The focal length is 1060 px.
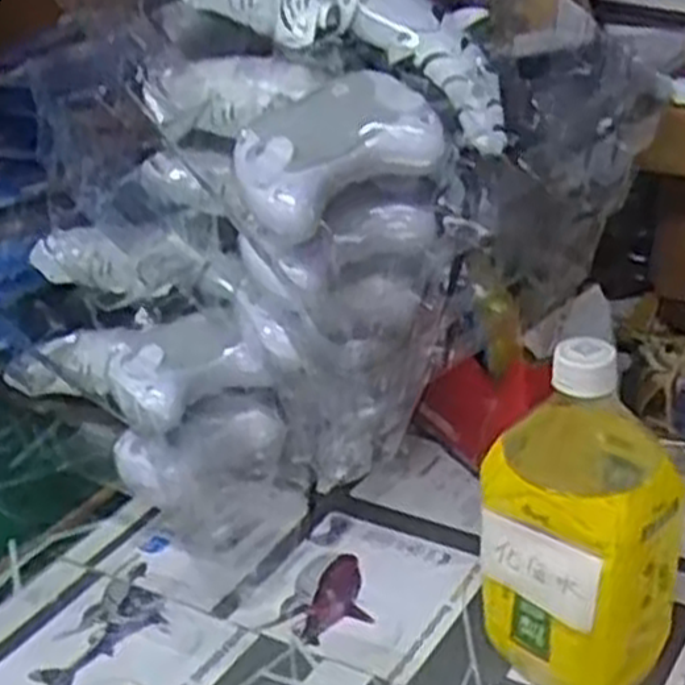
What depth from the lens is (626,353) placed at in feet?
2.885

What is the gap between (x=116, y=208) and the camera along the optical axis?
76.1cm

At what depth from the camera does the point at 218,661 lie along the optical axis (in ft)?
2.054

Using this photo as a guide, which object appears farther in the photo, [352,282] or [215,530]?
[215,530]

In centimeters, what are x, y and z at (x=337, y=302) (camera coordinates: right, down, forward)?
(-0.2, -2.2, 58.4)

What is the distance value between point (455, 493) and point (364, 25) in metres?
0.320

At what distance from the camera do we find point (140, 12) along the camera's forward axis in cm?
70.7

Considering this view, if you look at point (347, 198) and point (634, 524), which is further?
point (347, 198)

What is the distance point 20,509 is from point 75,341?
0.130 m

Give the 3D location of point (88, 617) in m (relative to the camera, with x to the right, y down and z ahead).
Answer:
(-0.159, 0.173, 0.672)

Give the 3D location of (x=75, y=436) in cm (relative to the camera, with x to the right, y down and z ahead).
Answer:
(-20.1, 7.2, 81.7)

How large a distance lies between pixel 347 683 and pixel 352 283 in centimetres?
22.7

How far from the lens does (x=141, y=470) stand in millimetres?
648

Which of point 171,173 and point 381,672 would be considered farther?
point 171,173

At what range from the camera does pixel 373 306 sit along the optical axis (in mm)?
589

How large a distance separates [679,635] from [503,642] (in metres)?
0.111

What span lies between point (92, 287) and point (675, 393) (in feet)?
1.393

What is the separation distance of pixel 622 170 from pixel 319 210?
0.176 meters

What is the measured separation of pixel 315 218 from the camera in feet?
1.822

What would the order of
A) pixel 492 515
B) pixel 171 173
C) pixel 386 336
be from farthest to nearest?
1. pixel 171 173
2. pixel 386 336
3. pixel 492 515

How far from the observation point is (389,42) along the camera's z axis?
0.616 metres

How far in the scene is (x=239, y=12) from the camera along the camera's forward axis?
660 millimetres

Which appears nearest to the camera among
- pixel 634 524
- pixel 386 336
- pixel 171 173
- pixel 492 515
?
pixel 634 524
